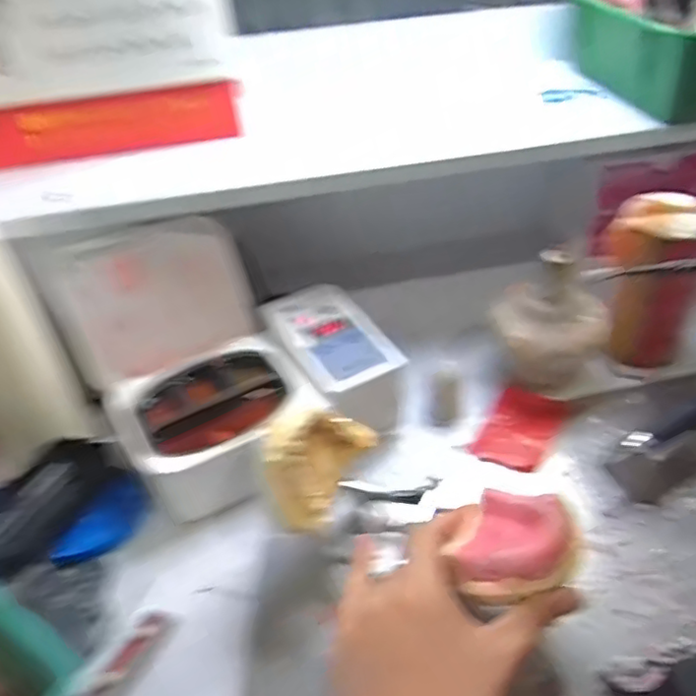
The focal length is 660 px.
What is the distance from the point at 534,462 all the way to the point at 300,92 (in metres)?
0.520

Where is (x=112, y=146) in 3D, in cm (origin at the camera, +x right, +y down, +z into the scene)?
(-18.1, -15.5, 54.8)

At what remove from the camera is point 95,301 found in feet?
1.641

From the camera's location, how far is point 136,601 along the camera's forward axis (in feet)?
1.364

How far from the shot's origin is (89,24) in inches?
19.65

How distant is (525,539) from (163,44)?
0.428 m

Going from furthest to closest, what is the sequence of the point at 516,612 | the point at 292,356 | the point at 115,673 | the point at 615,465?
the point at 292,356, the point at 615,465, the point at 115,673, the point at 516,612

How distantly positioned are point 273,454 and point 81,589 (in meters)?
0.168

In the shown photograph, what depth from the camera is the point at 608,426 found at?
0.482 metres

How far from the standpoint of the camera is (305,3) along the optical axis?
0.731 m

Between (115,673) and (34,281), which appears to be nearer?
(115,673)

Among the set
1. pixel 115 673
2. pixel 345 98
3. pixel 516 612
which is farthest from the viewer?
pixel 345 98

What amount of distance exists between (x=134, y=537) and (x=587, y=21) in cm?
51.9

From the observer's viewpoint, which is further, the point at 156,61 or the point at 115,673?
the point at 156,61

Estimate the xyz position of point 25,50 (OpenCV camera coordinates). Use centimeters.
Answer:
(-22.2, -20.4, 50.0)

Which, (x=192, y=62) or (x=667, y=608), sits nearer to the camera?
(x=667, y=608)

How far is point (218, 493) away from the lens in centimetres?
45.4

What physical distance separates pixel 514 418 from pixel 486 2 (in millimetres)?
403

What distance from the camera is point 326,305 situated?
531 millimetres

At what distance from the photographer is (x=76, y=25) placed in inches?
19.63

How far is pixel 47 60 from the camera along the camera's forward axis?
50.5cm

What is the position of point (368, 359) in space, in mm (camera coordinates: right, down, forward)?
(16, 10, 477)

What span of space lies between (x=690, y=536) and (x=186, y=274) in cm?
40.2
